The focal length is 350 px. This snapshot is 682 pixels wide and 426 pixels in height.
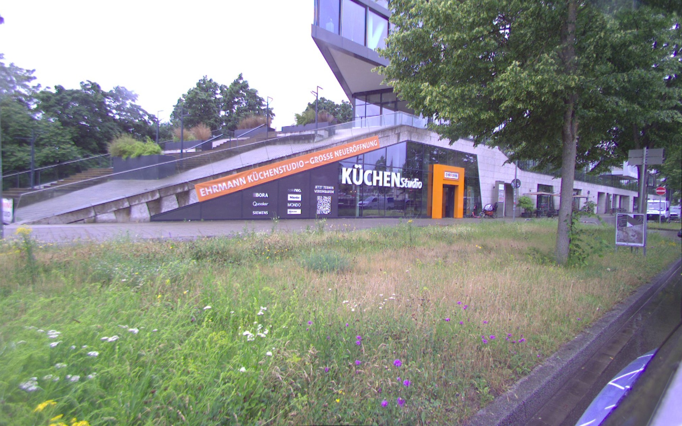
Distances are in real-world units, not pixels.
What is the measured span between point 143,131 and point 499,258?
45.1 metres

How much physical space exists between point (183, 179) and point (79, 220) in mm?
4237

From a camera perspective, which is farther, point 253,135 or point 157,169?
point 253,135

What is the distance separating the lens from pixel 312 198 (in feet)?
65.7

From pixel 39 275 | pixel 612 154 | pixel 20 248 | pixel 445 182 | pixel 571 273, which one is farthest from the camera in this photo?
pixel 445 182

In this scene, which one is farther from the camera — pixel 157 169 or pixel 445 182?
pixel 445 182

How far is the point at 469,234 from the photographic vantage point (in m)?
12.0

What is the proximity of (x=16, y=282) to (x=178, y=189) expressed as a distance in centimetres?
1180

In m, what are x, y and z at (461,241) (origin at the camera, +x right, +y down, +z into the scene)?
(3.58, 0.91, 10.09)

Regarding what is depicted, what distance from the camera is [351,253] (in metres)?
7.95

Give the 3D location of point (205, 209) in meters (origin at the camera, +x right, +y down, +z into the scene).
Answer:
(-6.09, 0.02, 16.47)

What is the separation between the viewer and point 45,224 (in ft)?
41.8

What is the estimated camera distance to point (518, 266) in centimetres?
671

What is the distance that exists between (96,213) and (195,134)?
39.9 feet

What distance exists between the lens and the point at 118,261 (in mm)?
5152

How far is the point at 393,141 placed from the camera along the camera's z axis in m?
23.8

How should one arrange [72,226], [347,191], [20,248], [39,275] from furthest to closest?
[347,191]
[72,226]
[20,248]
[39,275]

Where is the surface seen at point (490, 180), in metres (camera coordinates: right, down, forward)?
(14.36, -2.57, 32.92)

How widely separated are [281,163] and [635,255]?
582 inches

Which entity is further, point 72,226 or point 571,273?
point 72,226

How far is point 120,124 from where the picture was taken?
132 feet

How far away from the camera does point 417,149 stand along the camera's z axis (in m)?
44.5

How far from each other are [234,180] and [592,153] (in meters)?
16.3
